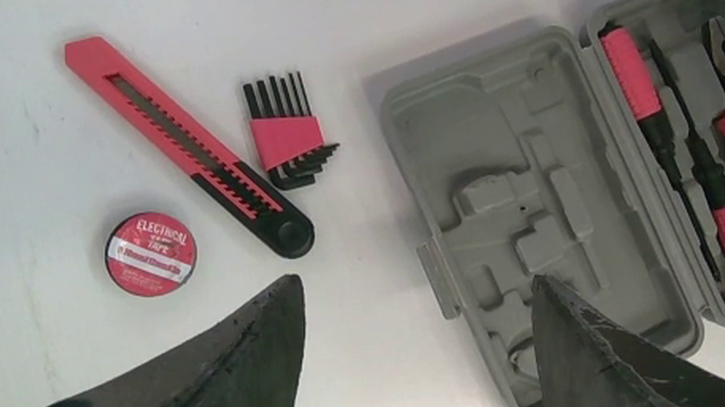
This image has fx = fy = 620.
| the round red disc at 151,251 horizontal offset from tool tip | 134 millimeters left |
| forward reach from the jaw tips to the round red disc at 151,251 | 102 millimeters |
